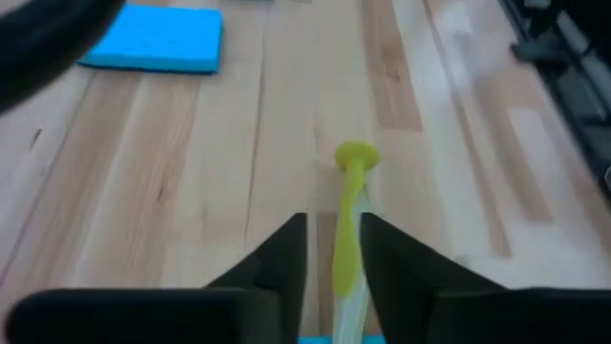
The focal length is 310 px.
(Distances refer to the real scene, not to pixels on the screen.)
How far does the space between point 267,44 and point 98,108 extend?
141mm

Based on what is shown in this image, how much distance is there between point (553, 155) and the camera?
25.5 centimetres

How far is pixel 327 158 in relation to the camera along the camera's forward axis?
0.220 metres

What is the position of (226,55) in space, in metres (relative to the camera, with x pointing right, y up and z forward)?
(-0.067, 0.099, 0.256)

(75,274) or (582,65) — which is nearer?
(75,274)

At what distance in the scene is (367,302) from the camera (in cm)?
16.4

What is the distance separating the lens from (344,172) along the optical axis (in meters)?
0.214

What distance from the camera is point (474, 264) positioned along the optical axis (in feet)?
0.645

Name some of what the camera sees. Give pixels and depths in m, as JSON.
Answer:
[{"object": "handle", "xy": [348, 225], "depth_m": 0.183}]

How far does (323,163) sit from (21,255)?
0.585 feet

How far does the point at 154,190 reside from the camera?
189 mm

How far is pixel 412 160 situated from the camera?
0.757ft

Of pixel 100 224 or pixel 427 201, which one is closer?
pixel 100 224

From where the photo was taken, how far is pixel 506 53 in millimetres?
319

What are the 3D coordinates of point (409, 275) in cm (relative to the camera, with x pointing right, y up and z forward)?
(2.2, -2.2, 6.7)

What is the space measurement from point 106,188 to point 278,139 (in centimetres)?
11.2

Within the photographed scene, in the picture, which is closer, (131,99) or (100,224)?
(100,224)

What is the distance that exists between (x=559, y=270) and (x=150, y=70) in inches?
12.72
